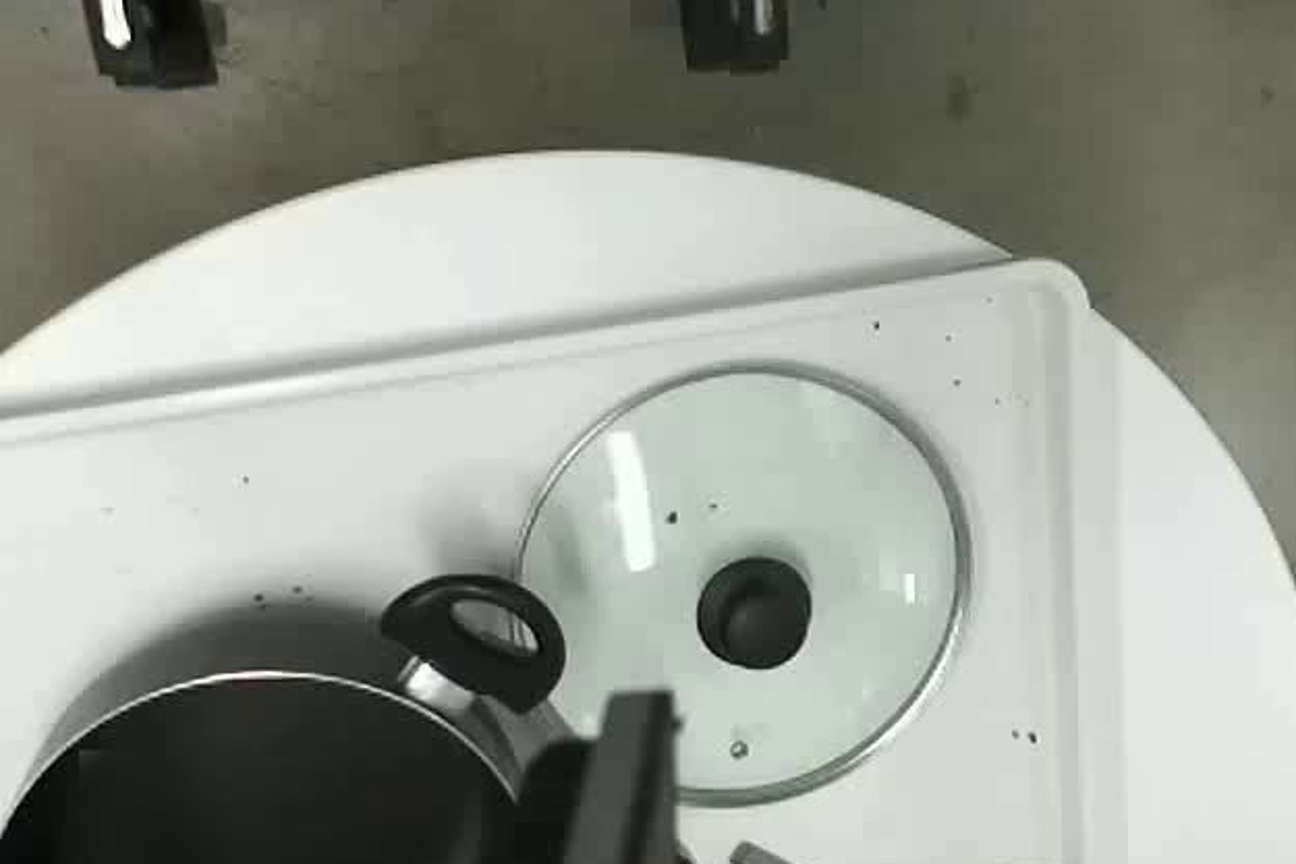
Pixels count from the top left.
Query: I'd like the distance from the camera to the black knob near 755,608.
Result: 78.9 centimeters
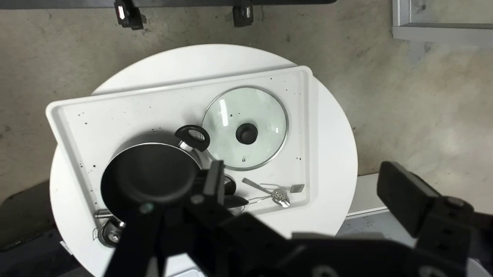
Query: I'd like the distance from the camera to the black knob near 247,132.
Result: 76.4 centimeters
